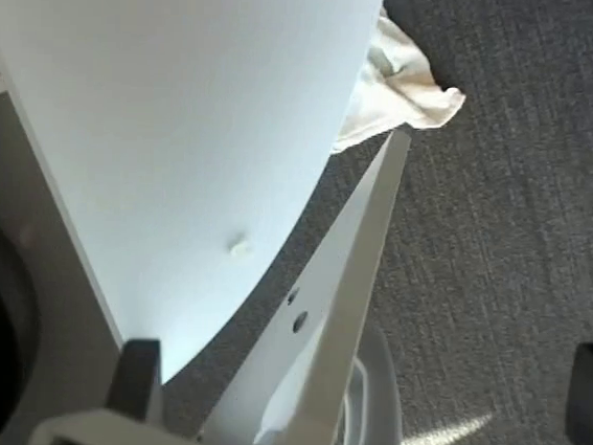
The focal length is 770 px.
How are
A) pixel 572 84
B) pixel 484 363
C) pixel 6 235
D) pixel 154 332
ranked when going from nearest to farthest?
pixel 6 235, pixel 154 332, pixel 572 84, pixel 484 363

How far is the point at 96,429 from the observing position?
10.6 cm

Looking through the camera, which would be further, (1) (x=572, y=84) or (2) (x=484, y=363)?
(2) (x=484, y=363)

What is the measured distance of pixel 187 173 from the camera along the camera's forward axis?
47.0 centimetres

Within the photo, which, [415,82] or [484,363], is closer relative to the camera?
[415,82]

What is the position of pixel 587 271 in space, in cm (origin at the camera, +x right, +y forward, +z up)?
(43.2, 119.4, -7.5)

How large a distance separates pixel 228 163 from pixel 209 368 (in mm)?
973

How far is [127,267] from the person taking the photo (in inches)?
19.65

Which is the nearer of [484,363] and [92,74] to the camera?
[92,74]

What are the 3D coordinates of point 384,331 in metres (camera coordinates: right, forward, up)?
(0.144, 1.294, -0.183)

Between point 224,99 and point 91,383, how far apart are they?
0.189m

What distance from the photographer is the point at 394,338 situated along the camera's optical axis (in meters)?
1.296

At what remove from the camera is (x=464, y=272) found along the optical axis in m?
1.233

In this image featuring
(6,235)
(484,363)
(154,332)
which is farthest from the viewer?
(484,363)

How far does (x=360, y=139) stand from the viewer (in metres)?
1.187

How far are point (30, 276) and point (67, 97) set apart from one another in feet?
0.375

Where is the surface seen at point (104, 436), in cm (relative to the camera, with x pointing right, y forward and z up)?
(-2.7, 10.4, -3.0)

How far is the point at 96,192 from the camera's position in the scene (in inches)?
19.05

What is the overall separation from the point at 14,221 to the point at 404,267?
35.14 inches

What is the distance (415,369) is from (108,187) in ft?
3.034

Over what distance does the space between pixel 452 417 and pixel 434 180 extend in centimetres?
41.8

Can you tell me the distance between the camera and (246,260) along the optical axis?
485 mm

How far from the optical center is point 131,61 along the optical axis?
17.75 inches
